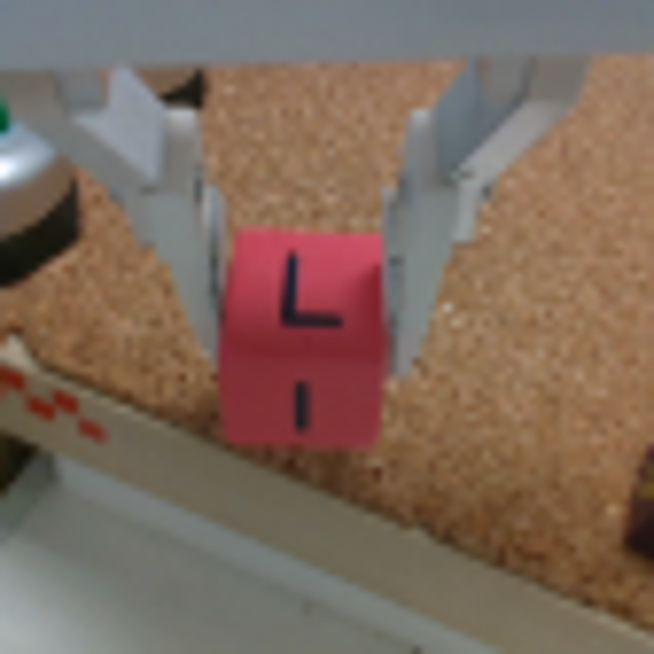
Range to the surface at 330,112 in inches? Just the number.
12.4
distance the surface at 42,548 and the surface at 330,112
Report lengths in inches. Just the number.
7.6
The surface at 27,190 and the surface at 42,548: which is further from the camera?
surface at 42,548
Find the distance between the surface at 97,221 and the camera. Report lengths in inches. Just the number.
10.1
